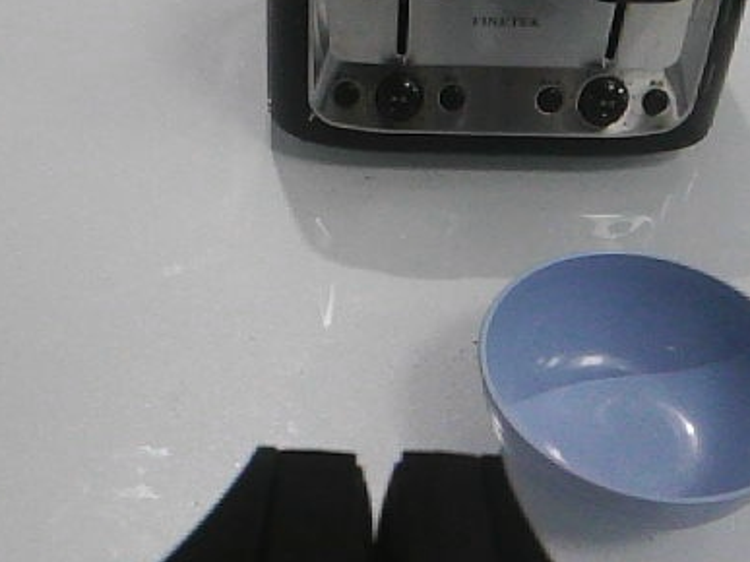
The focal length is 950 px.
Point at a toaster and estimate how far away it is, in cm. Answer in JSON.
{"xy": [448, 16], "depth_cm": 50.6}
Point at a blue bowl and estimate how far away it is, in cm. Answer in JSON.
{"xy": [642, 380], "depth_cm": 44.5}
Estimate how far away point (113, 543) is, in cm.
38.8
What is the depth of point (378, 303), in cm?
48.8
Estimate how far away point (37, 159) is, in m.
0.565
